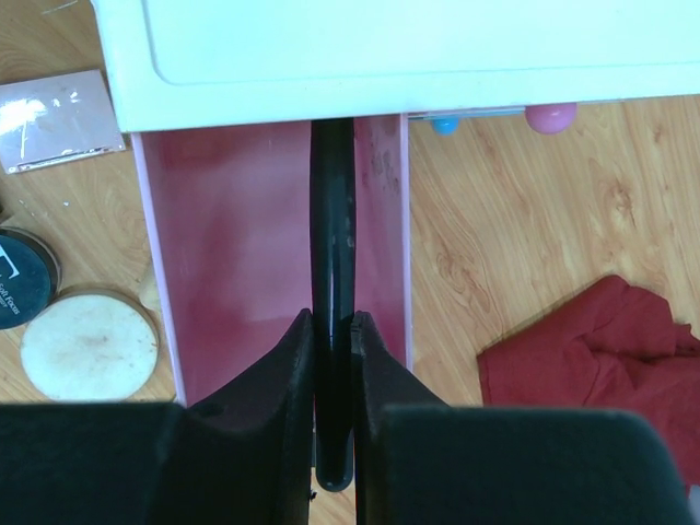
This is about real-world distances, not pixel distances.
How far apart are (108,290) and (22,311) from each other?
53mm

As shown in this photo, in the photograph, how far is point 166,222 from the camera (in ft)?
0.466

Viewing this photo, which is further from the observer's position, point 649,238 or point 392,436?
point 649,238

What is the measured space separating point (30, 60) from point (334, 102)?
0.278m

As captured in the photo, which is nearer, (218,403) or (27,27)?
(218,403)

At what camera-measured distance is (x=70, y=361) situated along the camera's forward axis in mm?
336

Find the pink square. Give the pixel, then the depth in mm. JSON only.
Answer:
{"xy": [49, 118], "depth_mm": 299}

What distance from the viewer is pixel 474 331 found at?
17.57 inches

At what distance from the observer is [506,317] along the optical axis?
1.489 feet

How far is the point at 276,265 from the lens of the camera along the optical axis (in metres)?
0.203

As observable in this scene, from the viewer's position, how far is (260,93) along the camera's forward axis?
0.116m

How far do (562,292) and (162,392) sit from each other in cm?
38.0

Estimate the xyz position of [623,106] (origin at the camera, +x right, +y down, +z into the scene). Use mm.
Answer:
(257, -146, 433)

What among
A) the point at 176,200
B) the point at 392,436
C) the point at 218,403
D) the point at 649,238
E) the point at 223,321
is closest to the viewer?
the point at 392,436

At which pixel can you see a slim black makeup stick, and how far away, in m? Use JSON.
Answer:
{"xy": [333, 208], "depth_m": 0.136}

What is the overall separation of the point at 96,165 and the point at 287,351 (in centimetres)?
28.2

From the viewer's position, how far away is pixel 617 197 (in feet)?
1.497

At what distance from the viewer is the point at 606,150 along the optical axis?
43.9 cm

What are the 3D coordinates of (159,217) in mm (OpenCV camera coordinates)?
(-52, -12, 128)
